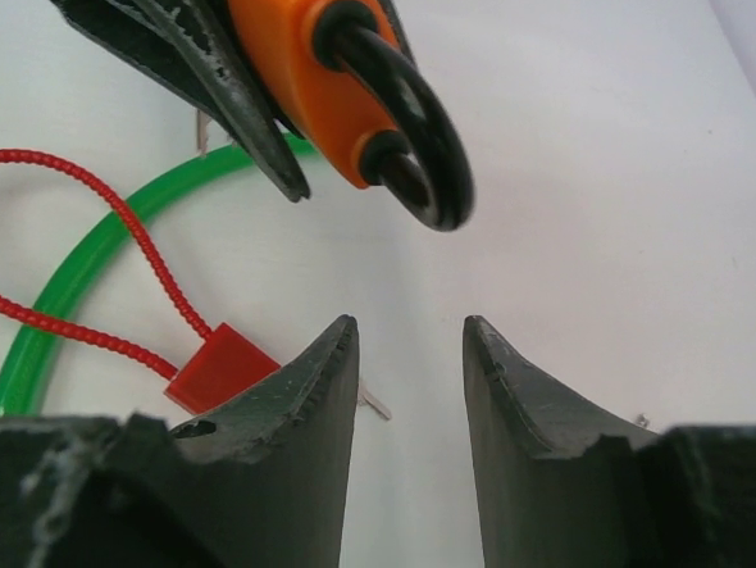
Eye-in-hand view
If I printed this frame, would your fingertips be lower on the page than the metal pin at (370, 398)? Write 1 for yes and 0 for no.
0
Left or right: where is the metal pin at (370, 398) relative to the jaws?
left
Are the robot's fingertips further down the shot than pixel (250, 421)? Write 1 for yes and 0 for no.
0
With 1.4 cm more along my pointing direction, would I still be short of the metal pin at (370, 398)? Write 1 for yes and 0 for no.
1
